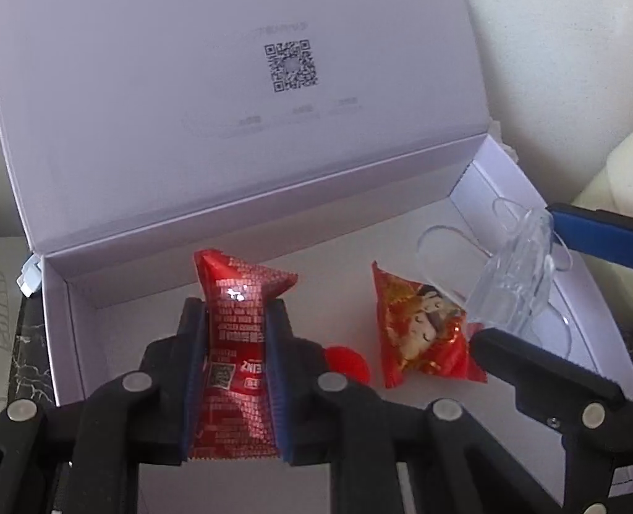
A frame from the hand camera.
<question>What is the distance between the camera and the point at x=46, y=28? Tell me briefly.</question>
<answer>Roughly 89mm.</answer>
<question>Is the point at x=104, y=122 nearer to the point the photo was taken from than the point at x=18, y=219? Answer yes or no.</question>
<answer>yes</answer>
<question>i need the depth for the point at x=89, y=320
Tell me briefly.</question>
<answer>Approximately 144mm.</answer>
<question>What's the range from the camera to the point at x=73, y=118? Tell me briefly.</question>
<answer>Looks like 103mm.</answer>
